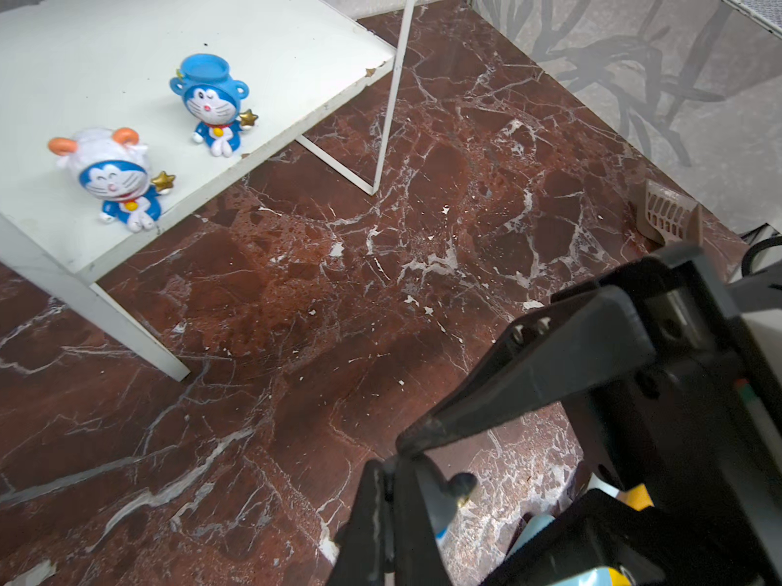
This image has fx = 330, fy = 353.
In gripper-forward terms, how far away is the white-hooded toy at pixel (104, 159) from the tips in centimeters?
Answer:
Something like 9.1cm.
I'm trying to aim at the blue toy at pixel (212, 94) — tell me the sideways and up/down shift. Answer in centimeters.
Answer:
The move is 9.2cm to the left and 9.7cm up.
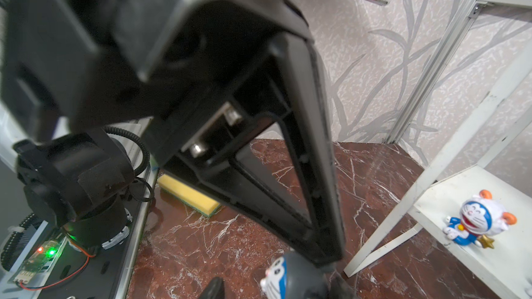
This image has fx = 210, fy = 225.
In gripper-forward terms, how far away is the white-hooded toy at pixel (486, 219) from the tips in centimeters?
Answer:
Something like 6.9cm.
